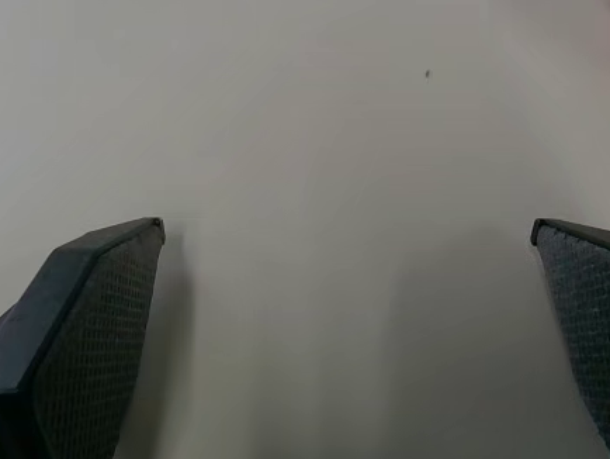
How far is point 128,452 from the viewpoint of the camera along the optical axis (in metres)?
0.089

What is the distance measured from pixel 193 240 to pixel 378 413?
0.154 ft

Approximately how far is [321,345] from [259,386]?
0.042 feet

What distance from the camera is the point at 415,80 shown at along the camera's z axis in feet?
0.445

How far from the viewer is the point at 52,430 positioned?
61 mm

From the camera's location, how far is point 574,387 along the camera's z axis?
94 mm

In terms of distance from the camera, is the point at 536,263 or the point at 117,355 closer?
the point at 117,355

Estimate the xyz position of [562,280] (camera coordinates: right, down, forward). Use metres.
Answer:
(0.043, 0.009, 0.093)

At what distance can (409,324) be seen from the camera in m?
0.101

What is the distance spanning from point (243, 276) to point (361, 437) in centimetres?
3.5

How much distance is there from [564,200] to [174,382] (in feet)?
0.281

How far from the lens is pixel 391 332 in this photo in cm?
10.0

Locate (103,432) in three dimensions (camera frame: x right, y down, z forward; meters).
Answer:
(-0.027, 0.027, 0.074)

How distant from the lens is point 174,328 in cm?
10.0

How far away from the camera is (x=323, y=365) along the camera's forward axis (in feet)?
0.320

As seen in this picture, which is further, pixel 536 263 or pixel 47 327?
pixel 536 263

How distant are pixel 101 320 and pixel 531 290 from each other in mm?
76

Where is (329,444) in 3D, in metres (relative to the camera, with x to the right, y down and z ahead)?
(0.004, 0.034, 0.091)

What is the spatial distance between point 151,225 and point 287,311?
2.9 centimetres

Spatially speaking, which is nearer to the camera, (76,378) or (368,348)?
(76,378)

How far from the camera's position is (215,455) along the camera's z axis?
0.090 m
